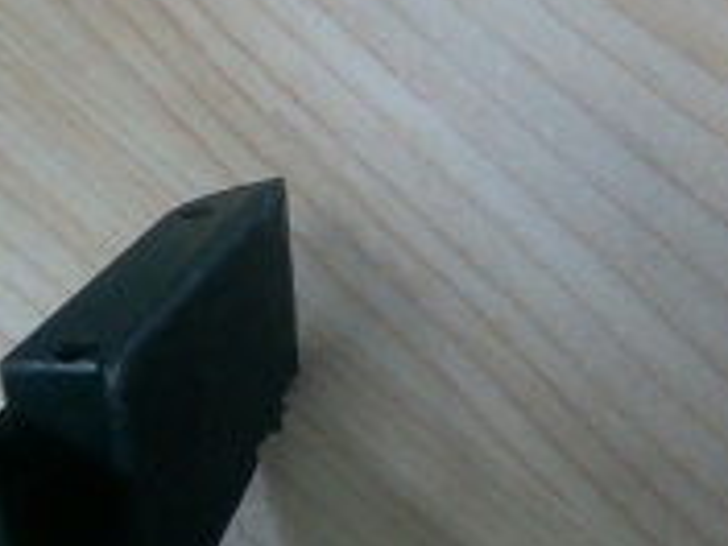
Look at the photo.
Query: Guess how far the spot at pixel (448, 84) is from the lens. Use m. Roughly is fine.
Result: 0.12
Query: Which is closer: the spot at pixel (572, 304), the spot at pixel (43, 130)?
Result: spot at pixel (572, 304)
Query: What's the range from the camera to the spot at pixel (386, 349)? Use m. Roughly is fine.
Result: 0.11
